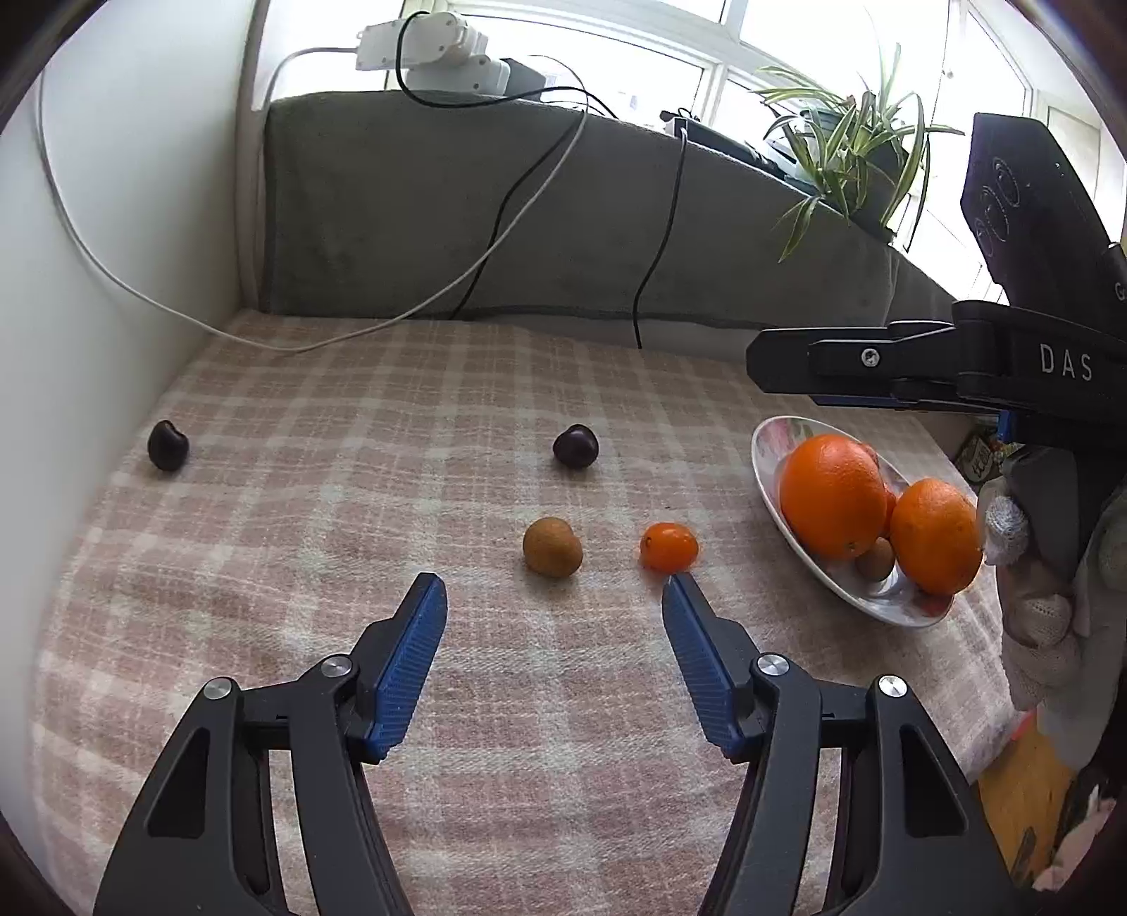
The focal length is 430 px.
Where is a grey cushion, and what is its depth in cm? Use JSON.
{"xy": [437, 211], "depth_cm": 29.1}
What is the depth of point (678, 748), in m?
0.135
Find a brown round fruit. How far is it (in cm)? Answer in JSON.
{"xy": [551, 546], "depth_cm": 18.0}
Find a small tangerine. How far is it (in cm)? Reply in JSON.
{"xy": [670, 546], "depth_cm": 19.1}
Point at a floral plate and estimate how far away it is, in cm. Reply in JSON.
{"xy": [767, 451], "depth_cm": 25.1}
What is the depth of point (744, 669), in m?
0.073
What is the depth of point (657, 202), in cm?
30.5
